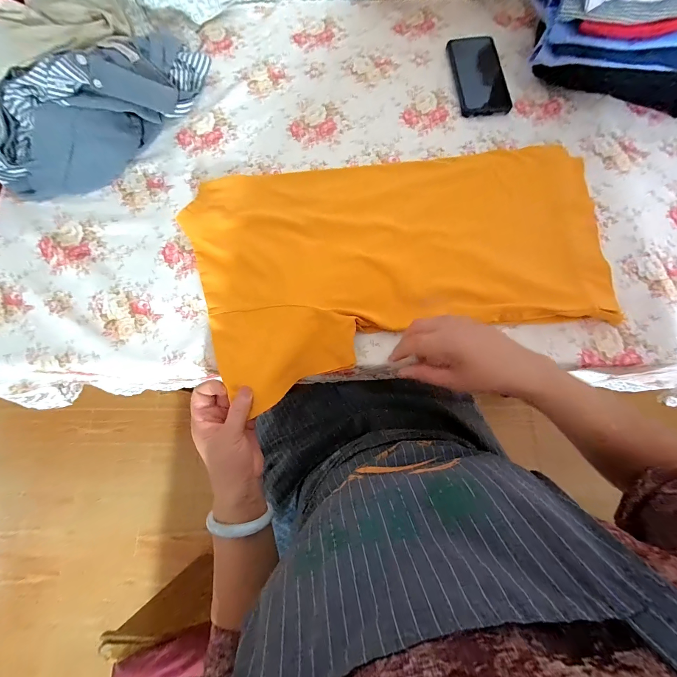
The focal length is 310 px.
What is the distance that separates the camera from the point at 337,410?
615 mm

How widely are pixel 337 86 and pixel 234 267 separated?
361mm

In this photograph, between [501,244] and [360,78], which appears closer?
[501,244]

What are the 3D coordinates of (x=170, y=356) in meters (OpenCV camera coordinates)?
(-0.223, 0.023, 0.407)

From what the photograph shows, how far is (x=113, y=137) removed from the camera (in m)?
0.462

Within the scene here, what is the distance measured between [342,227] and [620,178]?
1.376ft

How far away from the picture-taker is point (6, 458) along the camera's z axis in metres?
1.097

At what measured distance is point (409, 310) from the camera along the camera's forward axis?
15.90 inches

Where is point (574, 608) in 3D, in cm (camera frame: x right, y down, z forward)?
(13.0, 14.9, 16.9)

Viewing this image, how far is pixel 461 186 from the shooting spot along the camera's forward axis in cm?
43.7

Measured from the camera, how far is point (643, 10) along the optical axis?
39.4 centimetres

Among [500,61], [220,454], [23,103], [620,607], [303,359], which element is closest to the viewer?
[620,607]

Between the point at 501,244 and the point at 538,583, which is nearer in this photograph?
the point at 538,583

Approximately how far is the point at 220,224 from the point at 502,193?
40.0cm

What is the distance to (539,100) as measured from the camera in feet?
1.604

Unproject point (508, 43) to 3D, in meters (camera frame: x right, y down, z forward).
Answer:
(0.286, -0.497, 0.516)

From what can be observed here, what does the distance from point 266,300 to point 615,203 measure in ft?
1.689

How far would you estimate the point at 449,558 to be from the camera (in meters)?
0.215

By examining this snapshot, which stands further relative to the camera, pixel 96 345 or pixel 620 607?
pixel 96 345

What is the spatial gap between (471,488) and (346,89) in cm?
60.1

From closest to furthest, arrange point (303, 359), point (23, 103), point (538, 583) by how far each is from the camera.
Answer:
point (538, 583)
point (303, 359)
point (23, 103)

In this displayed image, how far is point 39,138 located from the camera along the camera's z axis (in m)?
0.440

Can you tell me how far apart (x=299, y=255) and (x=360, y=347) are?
0.496 ft
